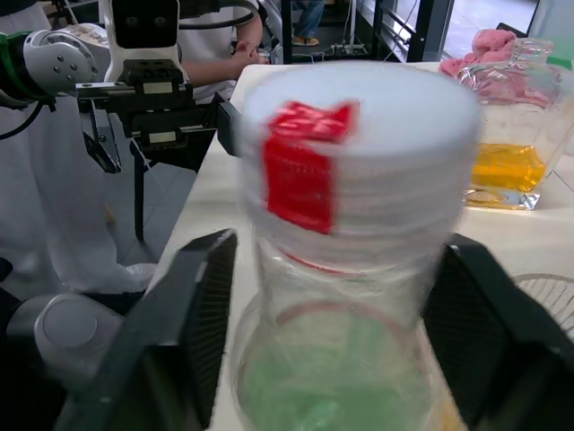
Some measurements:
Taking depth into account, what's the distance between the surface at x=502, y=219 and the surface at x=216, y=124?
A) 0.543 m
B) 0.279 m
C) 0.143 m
B)
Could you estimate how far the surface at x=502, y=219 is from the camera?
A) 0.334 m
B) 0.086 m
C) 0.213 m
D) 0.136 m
A)
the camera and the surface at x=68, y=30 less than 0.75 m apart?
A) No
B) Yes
B)
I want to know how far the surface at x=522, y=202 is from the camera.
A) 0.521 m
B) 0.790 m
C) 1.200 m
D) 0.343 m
D)
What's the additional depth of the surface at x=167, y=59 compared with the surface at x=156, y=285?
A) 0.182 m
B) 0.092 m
A)
